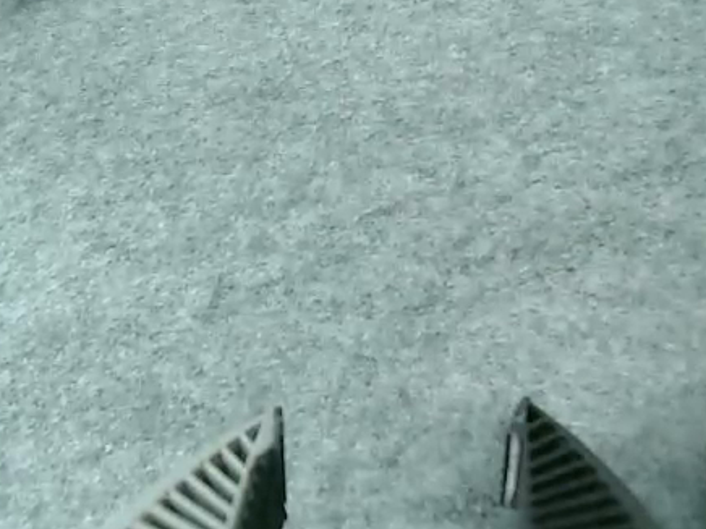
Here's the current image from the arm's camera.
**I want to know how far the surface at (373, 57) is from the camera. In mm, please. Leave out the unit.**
297

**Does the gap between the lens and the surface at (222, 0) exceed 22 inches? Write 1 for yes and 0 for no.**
0

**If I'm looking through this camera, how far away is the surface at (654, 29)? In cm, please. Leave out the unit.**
27.1

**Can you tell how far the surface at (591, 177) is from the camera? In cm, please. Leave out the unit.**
23.9

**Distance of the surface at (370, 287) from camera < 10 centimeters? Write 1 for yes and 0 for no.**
0

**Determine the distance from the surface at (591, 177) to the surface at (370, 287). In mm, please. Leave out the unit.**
81

